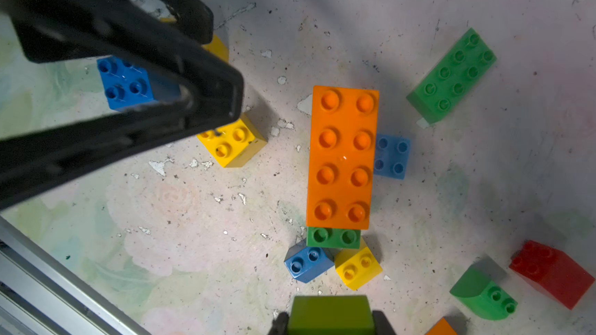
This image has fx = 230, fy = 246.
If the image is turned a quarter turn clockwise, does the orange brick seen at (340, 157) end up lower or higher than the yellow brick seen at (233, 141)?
lower
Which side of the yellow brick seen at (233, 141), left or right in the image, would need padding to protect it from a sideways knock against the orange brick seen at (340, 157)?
right
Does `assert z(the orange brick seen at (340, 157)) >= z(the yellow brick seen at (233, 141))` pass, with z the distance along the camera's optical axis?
no
